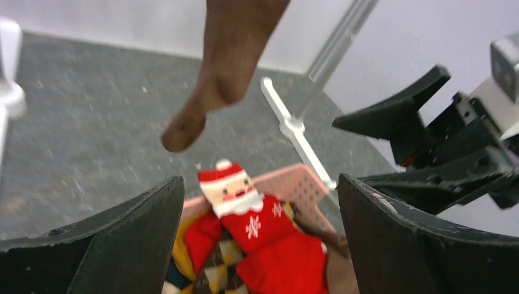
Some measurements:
Input: left shift needed to align gripper with the pink basket at (292, 183)? Reply YES or NO.
Output: NO
Input: Robot, is the Santa sock at (281, 269) under 200 millimetres from your finger tips? Reply YES or NO.
Output: YES
Input: how much further does the gripper need to advance to be level with the pink basket at (292, 183)
Output: ~163 millimetres
